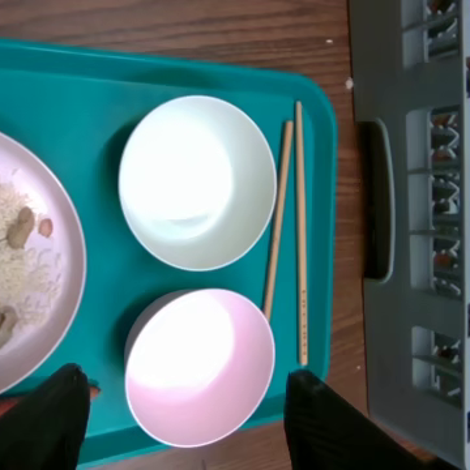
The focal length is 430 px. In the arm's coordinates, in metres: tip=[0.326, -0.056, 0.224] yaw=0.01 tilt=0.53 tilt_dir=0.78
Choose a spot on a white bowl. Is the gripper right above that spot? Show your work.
White bowl: at (196, 165)
Going straight down, the gripper lands at: (63, 254)
Error right in the image ~ 0.103 m
Error up in the image ~ 0.066 m
Image right, in the arm's axes = (cos(yaw), sin(yaw)) = (cos(0.01), sin(0.01)) = (1.000, 0.010)
Image up, in the arm's axes = (-sin(yaw), cos(yaw)) = (-0.010, 1.000)
Move = error right * image right + error up * image up = 0.103 * (1.000, 0.010) + 0.066 * (-0.010, 1.000) = (0.102, 0.067) m
New position = tip + move = (0.326, -0.056) + (0.102, 0.067) = (0.428, 0.011) m
Distance to move = sqrt(0.102**2 + 0.067**2) = 0.122 m
Lined up (within 0.02 m)? 0.122 >= 0.02, so no
